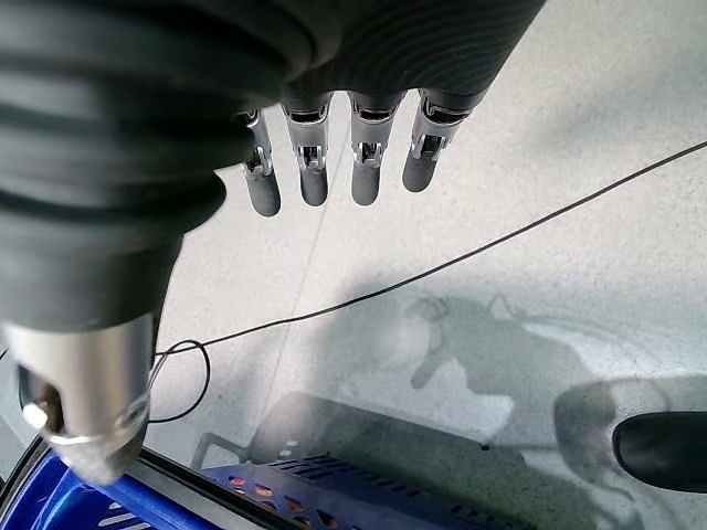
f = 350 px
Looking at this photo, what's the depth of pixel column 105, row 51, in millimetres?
35 millimetres

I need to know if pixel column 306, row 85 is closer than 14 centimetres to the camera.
Yep

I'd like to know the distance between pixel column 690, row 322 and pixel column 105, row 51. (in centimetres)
54 centimetres

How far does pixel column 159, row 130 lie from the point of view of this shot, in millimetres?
45 millimetres

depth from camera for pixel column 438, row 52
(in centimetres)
7 centimetres

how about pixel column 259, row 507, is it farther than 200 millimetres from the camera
Nope

